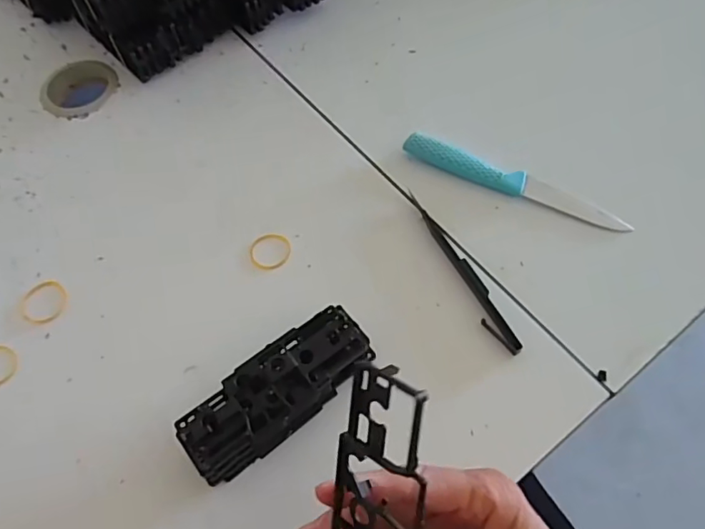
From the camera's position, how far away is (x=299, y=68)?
52.5 centimetres

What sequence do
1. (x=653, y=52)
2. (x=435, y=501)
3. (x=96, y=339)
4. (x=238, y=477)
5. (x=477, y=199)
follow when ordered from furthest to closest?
1. (x=653, y=52)
2. (x=477, y=199)
3. (x=96, y=339)
4. (x=238, y=477)
5. (x=435, y=501)

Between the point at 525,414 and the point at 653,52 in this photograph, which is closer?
the point at 525,414

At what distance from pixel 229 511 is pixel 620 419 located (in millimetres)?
1026

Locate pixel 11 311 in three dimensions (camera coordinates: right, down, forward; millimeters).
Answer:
(-250, 34, 409)

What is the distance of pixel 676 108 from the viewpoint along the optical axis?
51.7 centimetres

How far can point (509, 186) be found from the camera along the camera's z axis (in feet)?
1.44

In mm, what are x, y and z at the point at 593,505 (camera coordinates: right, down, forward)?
(473, 472, 1092)

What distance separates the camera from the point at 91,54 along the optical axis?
0.55 meters

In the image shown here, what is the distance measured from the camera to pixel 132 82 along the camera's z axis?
520mm

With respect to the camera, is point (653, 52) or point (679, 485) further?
point (679, 485)

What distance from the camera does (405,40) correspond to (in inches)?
21.35

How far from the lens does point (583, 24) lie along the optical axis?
548 mm

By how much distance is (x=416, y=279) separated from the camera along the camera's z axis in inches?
16.09

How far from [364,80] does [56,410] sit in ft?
1.21

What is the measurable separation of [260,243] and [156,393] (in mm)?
131

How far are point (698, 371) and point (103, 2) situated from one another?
120.1cm

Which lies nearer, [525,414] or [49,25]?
[525,414]

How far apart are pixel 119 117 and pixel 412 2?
0.31 meters

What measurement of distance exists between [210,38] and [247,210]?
20.7 centimetres

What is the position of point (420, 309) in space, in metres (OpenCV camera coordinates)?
(0.048, 0.032, 0.395)

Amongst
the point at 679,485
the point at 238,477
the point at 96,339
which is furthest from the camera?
the point at 679,485

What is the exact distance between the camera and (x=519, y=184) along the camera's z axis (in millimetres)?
438
